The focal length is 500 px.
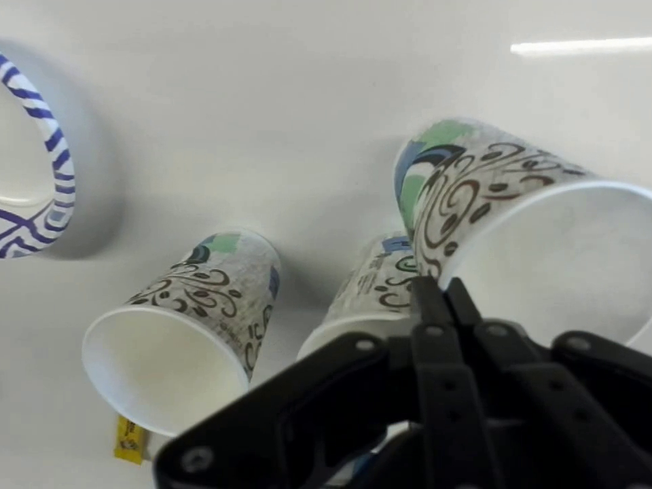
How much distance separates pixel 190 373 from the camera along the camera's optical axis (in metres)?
0.286

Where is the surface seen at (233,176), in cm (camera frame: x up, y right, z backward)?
(4.4, -5.9, -32.6)

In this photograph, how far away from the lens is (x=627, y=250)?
175 mm

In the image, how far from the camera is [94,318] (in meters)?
0.419

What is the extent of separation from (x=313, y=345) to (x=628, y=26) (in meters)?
0.217

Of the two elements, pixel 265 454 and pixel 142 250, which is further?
pixel 142 250

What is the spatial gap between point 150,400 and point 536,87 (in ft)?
0.913

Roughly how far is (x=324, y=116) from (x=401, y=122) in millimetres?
45

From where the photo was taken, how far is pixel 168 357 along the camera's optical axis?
0.287 meters

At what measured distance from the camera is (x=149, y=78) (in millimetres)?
306

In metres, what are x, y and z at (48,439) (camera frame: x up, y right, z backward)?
(-0.199, -0.282, -0.523)

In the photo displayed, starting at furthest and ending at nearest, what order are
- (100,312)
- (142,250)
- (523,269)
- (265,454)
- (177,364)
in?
(100,312), (142,250), (177,364), (523,269), (265,454)

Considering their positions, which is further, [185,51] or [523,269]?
[185,51]

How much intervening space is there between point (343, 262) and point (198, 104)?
0.447ft

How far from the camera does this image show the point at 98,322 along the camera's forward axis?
10.31 inches

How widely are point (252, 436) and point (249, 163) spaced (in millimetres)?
246

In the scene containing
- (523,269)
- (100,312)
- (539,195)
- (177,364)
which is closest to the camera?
(539,195)

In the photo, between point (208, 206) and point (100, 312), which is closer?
point (208, 206)

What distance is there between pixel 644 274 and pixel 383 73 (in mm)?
167

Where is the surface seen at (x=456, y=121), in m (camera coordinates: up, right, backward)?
(0.064, 0.068, -0.257)

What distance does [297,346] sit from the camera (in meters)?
0.387

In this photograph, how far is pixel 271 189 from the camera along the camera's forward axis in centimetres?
32.5

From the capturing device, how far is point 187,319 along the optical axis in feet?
0.812
